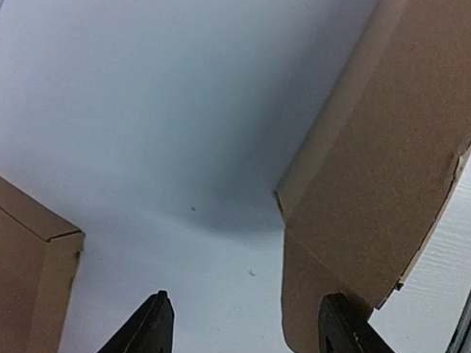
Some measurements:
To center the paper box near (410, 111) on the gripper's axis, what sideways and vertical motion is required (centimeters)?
Right by 5.5 cm, up by 5.4 cm.
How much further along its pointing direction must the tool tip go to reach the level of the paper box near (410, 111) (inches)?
1.3 in.
